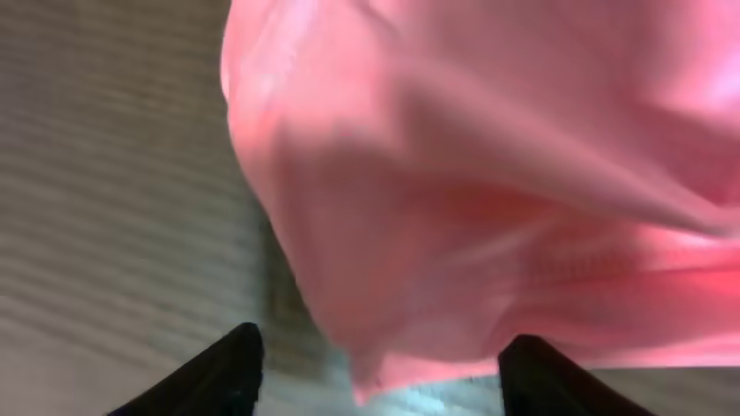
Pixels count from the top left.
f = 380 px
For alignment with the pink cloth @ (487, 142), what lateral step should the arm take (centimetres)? 2.8 to the right
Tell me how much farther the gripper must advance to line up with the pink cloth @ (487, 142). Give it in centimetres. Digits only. 1.7
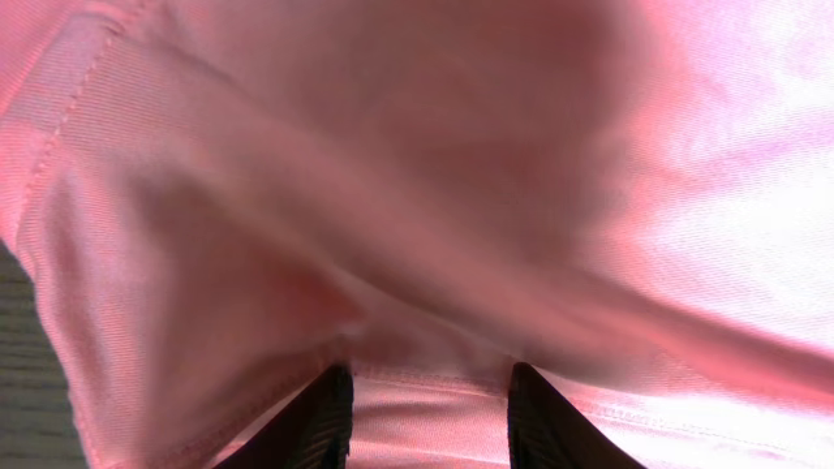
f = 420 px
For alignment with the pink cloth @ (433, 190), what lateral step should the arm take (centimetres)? 0.3 to the right
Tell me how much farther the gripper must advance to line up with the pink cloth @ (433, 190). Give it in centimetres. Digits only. 1.0
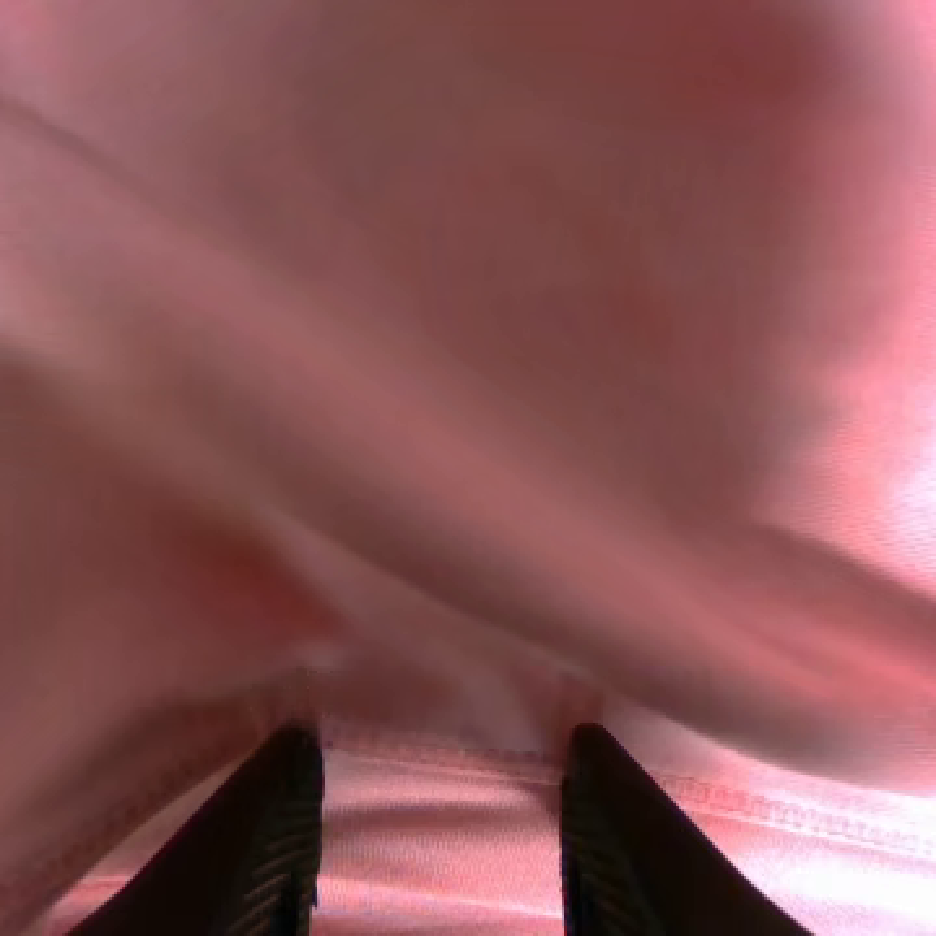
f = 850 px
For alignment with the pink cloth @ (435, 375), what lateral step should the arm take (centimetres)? 0.2 to the right
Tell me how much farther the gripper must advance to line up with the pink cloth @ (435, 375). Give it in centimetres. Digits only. 1.4
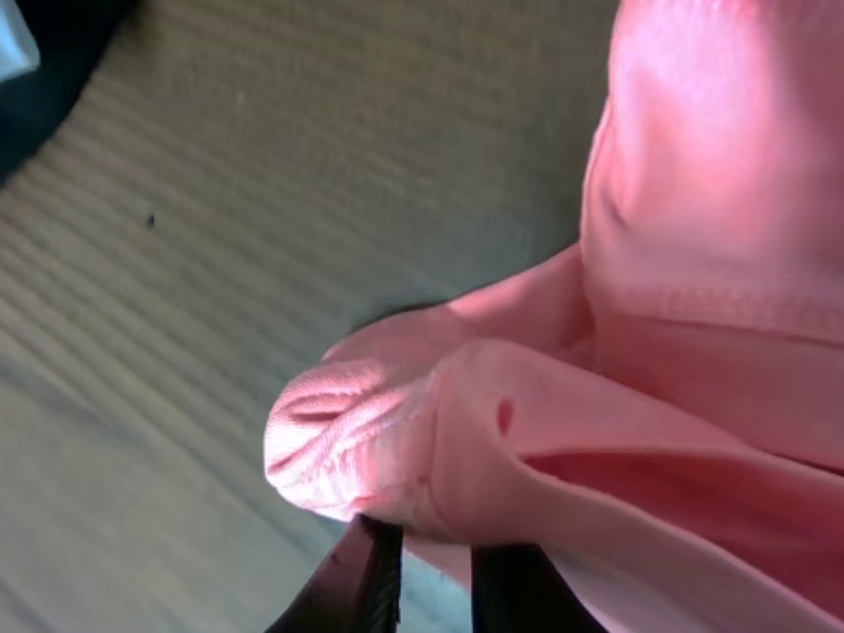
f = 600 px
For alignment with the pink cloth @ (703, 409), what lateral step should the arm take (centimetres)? 4.4 to the right
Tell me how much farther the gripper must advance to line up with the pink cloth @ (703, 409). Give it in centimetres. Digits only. 0.6
